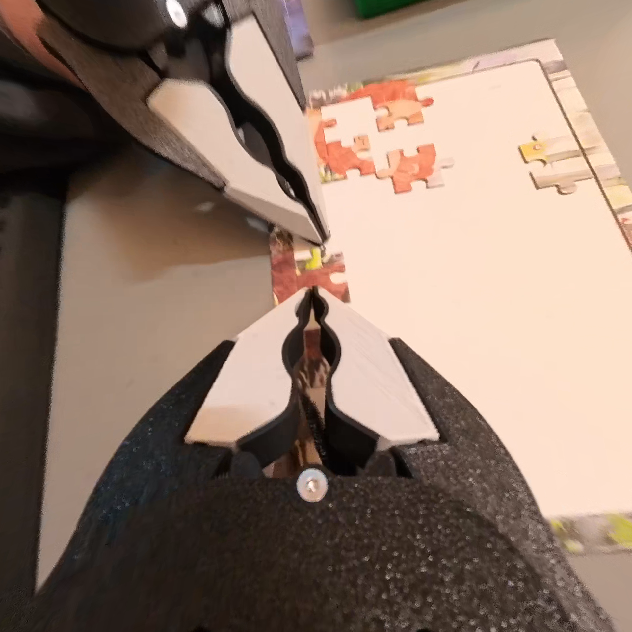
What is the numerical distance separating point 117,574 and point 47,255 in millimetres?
238

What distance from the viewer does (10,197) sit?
0.195 m

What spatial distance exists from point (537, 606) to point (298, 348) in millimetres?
83

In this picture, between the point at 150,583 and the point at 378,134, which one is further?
the point at 378,134

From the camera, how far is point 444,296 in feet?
0.508

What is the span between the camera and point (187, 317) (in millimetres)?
174

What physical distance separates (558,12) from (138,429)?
1.185ft

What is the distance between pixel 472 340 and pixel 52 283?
0.921 feet

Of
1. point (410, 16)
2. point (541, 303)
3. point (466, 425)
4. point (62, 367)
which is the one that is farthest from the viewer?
point (410, 16)

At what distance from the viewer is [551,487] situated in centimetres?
12.4

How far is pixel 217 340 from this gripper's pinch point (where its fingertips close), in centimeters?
7.0

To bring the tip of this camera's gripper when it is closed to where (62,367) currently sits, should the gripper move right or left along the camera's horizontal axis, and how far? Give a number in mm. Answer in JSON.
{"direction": "left", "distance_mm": 168}

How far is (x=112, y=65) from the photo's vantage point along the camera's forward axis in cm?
10.1

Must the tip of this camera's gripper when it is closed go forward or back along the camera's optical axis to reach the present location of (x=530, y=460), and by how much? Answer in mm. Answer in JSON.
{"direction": "back", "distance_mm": 24}

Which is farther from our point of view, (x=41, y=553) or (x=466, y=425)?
(x=41, y=553)

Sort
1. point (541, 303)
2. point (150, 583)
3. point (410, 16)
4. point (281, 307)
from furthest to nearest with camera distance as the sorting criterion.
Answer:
point (410, 16)
point (541, 303)
point (281, 307)
point (150, 583)

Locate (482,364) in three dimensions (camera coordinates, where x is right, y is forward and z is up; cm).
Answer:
(9.0, 14.2, -2.6)

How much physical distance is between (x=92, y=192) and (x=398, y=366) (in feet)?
0.881

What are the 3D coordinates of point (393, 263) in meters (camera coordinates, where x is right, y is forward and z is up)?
(0.048, 0.164, 0.033)

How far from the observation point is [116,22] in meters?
0.095

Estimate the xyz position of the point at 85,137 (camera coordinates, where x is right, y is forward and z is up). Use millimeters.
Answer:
(-171, 196, 132)

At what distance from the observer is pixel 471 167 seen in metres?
0.174

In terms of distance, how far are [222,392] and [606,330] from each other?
18.9 cm

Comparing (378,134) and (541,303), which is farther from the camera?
(378,134)

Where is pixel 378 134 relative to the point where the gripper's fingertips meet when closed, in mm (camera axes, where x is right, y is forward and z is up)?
(46, 38, 115)

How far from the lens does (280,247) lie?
178 mm

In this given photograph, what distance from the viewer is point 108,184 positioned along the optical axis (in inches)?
8.37
